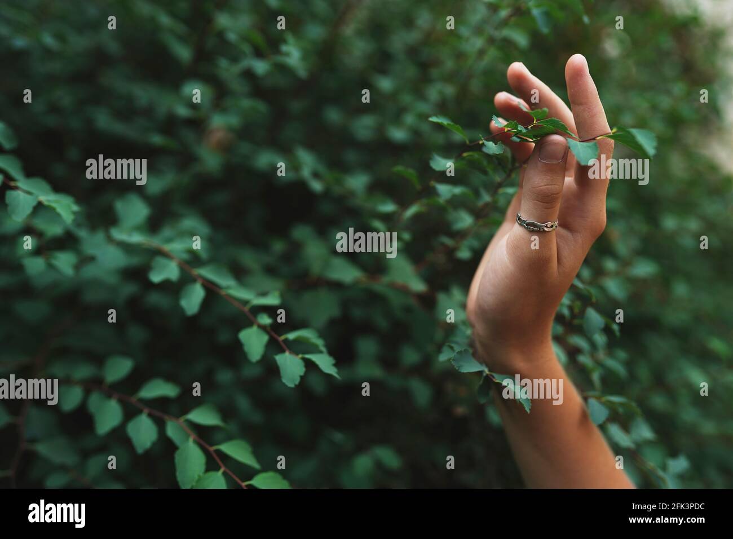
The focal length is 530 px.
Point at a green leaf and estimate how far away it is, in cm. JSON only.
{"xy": [636, 140], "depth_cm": 27.3}
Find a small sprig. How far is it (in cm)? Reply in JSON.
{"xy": [574, 142], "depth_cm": 27.1}
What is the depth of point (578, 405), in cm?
37.8
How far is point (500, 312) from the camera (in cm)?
32.4
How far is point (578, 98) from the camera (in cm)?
28.9
